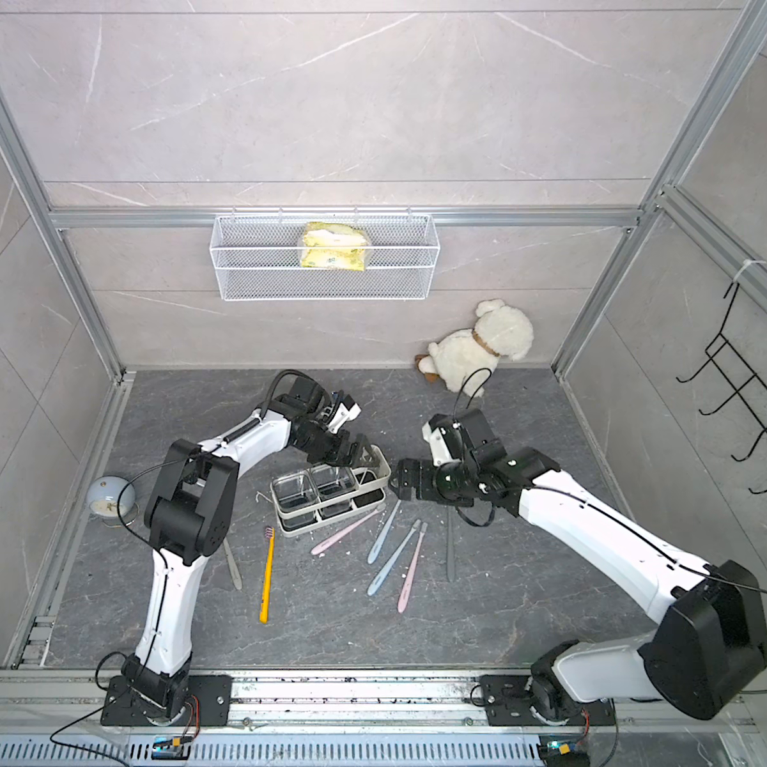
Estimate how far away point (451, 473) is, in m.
0.70
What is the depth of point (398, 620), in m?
0.83
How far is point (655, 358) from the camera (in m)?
0.95
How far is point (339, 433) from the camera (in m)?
0.88
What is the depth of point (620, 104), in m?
0.80
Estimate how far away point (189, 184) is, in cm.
90.2
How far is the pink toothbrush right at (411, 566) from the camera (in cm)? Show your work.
Real span ≈ 17.8 cm
Endpoints: (398, 610), (424, 522)
Apparent span = √((424 − 398)² + (610 − 522)²) = 92 px
Focal length ≈ 470 px
Depth = focal length × real span / apparent span = 470 × 17.8 / 92 = 90.9 cm
